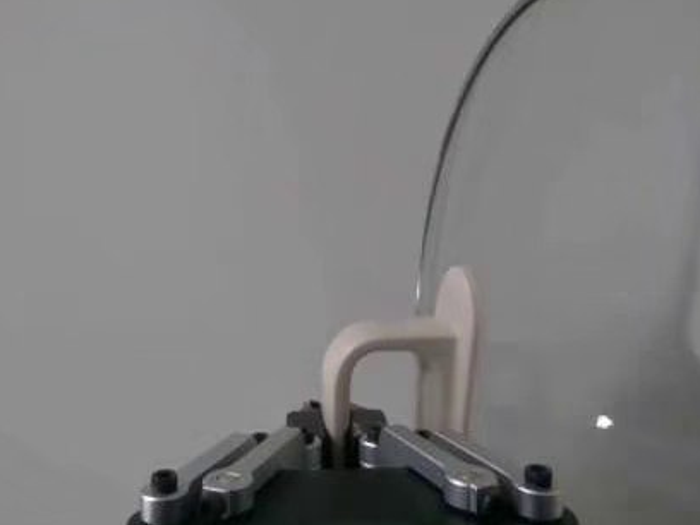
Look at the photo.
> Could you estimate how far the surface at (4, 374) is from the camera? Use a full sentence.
As far as I can tell, the surface at (4, 374) is 24.9 inches from the camera.
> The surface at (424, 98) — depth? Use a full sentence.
The surface at (424, 98) has a depth from the camera of 21.7 inches.
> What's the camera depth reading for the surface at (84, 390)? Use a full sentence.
Measured from the camera, the surface at (84, 390) is 24.9 inches away.
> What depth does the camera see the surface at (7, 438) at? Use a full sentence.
Looking through the camera, the surface at (7, 438) is about 25.8 inches away.
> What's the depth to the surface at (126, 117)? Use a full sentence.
The picture puts the surface at (126, 117) at a depth of 21.9 inches.
